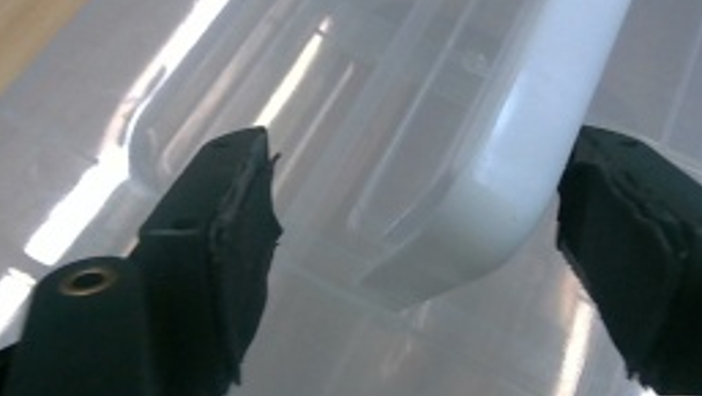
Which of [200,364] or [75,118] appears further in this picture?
[75,118]

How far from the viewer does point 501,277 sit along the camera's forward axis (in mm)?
300

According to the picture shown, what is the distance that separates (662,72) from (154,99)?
0.962 ft

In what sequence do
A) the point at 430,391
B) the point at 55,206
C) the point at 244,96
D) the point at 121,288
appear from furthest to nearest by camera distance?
the point at 244,96, the point at 55,206, the point at 430,391, the point at 121,288

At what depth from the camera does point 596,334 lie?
11.45 inches

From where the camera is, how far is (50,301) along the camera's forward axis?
7.1 centimetres

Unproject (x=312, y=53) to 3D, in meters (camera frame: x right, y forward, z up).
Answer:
(-0.022, 0.348, 0.085)

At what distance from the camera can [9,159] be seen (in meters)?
0.317

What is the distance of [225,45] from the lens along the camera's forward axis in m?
0.348

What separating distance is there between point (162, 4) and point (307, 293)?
0.198 meters

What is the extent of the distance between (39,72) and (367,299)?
0.734 feet

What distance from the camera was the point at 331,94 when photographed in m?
0.337

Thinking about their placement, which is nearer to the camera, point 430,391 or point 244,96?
point 430,391

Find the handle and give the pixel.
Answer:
[574,58]

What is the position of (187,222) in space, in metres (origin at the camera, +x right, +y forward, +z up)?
(-0.022, 0.081, -0.003)

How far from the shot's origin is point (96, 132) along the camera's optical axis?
324mm

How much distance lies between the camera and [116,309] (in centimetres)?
6.9
